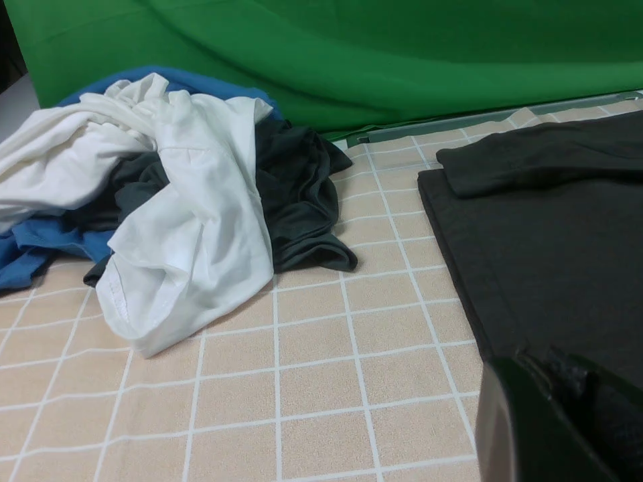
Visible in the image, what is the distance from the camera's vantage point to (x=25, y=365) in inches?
15.10

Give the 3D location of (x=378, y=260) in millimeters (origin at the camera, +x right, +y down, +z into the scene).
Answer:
(41, 14, 434)

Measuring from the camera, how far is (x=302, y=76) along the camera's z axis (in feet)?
2.057

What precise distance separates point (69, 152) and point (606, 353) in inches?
16.52

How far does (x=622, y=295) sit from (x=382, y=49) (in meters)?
0.367

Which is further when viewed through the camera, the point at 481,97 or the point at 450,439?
the point at 481,97

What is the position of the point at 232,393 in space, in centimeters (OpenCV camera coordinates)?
(-5.0, 8.7, 33.9)

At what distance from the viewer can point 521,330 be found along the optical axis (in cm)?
35.1

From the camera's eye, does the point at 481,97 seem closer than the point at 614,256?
No

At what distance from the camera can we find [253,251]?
42.7 cm

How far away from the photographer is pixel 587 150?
500mm

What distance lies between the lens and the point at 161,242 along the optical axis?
0.435 m

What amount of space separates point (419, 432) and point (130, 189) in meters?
0.306

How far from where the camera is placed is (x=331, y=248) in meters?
0.431

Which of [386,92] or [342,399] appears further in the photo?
[386,92]

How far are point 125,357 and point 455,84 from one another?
1.453ft

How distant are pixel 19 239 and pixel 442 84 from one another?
1.424 feet

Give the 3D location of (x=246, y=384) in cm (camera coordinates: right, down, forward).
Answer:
(-4.3, 8.2, 34.4)

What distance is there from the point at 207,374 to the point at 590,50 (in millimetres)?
527

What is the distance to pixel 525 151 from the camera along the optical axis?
1.738ft

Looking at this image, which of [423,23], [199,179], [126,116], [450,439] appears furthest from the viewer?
[423,23]

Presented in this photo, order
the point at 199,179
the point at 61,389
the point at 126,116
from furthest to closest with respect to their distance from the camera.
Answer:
the point at 126,116, the point at 199,179, the point at 61,389

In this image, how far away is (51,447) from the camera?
1.054ft
